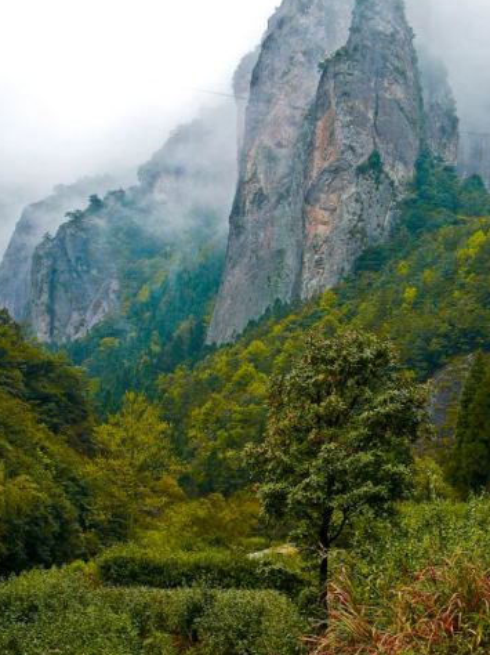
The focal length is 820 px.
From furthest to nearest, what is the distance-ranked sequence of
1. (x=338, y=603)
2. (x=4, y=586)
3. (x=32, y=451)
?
1. (x=32, y=451)
2. (x=4, y=586)
3. (x=338, y=603)

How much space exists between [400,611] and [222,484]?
55573 millimetres

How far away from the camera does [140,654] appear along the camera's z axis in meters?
14.8

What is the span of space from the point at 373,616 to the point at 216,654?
4980 mm

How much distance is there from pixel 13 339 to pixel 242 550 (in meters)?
40.3

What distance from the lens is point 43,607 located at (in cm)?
1895

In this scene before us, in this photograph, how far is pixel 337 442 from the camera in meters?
14.6

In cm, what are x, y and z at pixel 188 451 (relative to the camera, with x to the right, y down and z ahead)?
(-549, 1199, 7873)

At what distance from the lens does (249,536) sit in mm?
38002

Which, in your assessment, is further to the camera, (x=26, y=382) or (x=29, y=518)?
(x=26, y=382)

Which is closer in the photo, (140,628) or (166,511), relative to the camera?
(140,628)

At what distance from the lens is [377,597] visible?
912 centimetres

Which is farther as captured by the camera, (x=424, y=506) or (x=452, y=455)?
(x=452, y=455)

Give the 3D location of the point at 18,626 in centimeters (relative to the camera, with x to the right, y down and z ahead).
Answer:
(-500, 660, 1772)

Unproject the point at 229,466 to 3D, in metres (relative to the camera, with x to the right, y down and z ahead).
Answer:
(-1.20, 10.87, 63.71)

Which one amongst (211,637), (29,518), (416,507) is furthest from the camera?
(29,518)

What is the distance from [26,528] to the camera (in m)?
38.2

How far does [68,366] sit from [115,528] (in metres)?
28.4

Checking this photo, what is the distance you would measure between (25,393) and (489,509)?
53622mm

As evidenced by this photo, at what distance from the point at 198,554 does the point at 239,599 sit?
1255 centimetres

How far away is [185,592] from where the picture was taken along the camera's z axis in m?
20.4

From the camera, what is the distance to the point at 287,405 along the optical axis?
1555 cm

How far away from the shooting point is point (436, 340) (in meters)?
66.7
